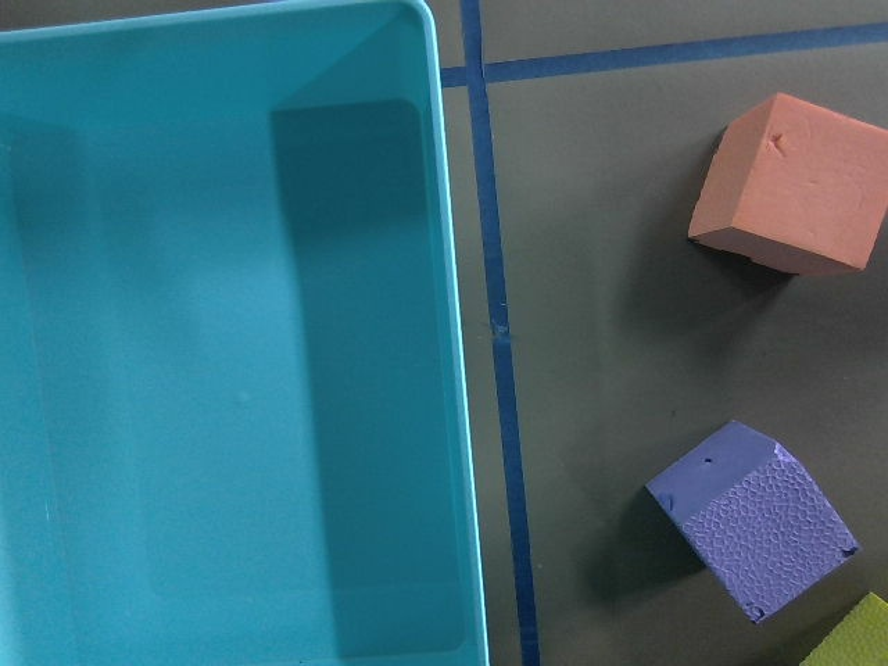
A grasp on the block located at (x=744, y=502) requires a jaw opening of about 0.06 metres.
